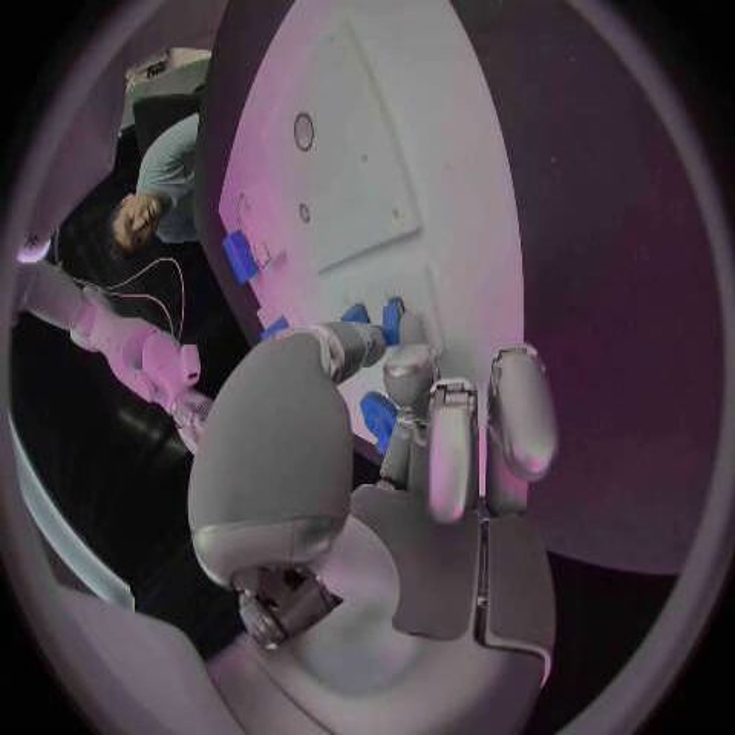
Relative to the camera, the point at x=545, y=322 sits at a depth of 0.086m.
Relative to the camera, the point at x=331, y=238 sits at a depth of 0.140m.
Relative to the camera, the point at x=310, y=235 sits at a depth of 0.153m.
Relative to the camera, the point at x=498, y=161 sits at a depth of 0.063m.
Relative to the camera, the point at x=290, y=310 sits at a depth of 0.258m.
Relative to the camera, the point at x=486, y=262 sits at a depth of 0.092m.
